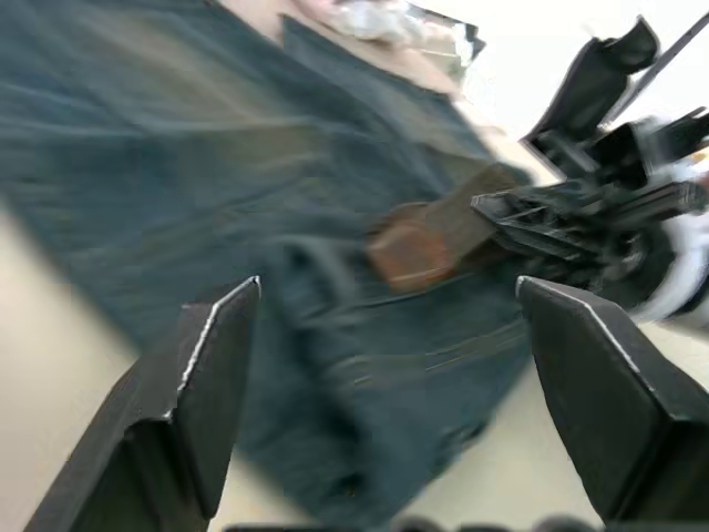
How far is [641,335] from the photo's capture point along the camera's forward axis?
0.233 ft

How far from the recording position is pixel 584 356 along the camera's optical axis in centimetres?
7.5

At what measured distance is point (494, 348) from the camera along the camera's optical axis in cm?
23.6

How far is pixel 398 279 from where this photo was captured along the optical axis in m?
0.216

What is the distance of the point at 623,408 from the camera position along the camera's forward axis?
0.065 meters

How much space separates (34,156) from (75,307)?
7.1cm

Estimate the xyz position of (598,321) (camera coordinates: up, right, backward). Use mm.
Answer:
(-10, 42, -74)

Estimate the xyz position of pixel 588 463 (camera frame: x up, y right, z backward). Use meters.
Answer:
(-0.034, 0.040, -0.074)

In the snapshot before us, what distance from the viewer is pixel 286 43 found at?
407mm

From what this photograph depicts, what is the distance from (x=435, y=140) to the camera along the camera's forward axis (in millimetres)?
463

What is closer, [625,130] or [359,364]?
[359,364]

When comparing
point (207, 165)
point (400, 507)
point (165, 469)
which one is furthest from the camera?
point (207, 165)

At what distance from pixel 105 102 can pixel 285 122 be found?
0.374ft

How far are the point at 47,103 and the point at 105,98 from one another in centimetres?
3.1

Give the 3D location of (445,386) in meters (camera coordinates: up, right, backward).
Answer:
(-0.055, 0.041, -0.198)

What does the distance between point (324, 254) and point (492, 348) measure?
105mm

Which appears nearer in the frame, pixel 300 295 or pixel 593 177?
pixel 300 295

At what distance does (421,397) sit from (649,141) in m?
0.202

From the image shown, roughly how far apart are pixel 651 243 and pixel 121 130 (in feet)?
0.921

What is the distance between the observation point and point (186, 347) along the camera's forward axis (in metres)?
0.067

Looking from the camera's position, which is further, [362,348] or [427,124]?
[427,124]

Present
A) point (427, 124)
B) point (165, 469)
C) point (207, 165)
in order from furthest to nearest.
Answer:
point (427, 124), point (207, 165), point (165, 469)

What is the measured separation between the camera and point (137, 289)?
0.156m
